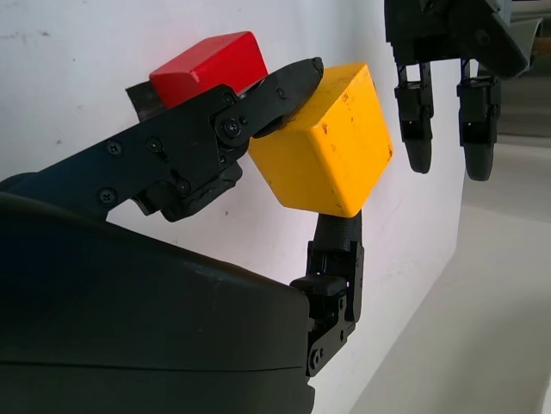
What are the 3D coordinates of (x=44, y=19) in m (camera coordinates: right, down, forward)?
(-0.110, -0.087, 0.156)

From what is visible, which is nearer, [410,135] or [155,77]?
[155,77]

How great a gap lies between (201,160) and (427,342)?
47.63 inches

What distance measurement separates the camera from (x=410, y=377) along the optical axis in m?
1.012

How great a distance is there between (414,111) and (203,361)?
0.286m

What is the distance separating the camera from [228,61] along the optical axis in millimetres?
180

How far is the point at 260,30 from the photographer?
0.821 ft

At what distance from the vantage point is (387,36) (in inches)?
10.54

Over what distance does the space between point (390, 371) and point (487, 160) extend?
0.950 metres

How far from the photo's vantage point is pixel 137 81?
19.3cm

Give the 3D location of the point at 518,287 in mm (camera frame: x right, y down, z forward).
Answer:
(853, 287, 1208)

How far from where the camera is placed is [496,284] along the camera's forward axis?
1236mm

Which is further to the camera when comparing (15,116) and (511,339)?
(511,339)

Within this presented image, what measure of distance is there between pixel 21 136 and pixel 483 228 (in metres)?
1.684

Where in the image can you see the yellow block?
(322,152)

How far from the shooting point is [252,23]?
0.243 metres

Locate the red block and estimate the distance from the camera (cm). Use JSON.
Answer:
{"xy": [209, 65], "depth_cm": 17.3}

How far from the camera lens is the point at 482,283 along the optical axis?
4.100ft

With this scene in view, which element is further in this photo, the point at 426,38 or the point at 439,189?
the point at 439,189
